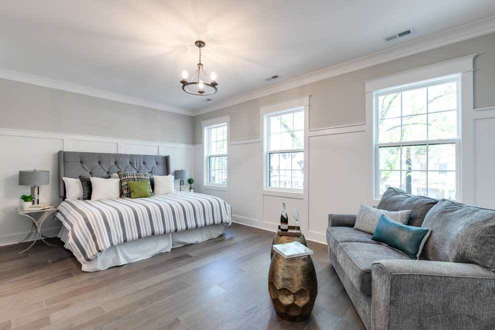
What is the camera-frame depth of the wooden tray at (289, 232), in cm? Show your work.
Edges: (277, 230), (301, 232)
Actual span across the line of sight ≈ 23.3 cm
Apparent span = sqrt((301 - 277)^2 + (232 - 230)^2) = 24 px
Focal length ≈ 230 px
Depth = focal length * actual span / apparent span = 230 * 23.3 / 24 = 223.3 cm
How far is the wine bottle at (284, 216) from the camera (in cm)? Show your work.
Edges: (284, 202), (283, 231)
Actual span across the line of sight ≈ 28.2 cm
Apparent span = sqrt((284 - 283)^2 + (231 - 202)^2) = 29 px
Depth = focal length * actual span / apparent span = 230 * 28.2 / 29 = 223.7 cm
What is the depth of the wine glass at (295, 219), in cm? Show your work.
Edges: (296, 207), (296, 228)
Actual span across the line of sight ≈ 21.1 cm
Apparent span = 228 - 207 = 21 px
Depth = focal length * actual span / apparent span = 230 * 21.1 / 21 = 231.1 cm
